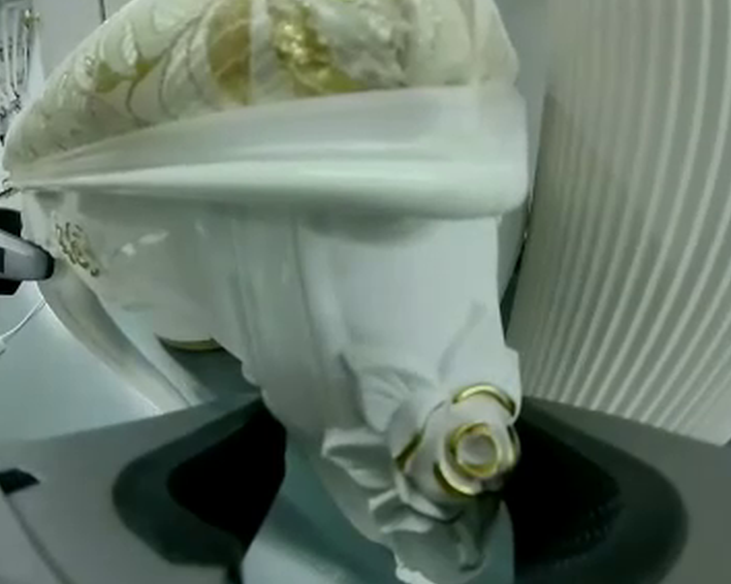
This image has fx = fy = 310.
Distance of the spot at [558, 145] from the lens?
Looks like 170 mm.
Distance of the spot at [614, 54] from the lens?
Looks like 104 mm.
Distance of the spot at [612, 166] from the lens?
Looks like 135 mm.
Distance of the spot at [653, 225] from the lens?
Looks like 127 mm.
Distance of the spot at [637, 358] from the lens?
Looks like 168 mm.
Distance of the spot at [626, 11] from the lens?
Looks like 85 mm.
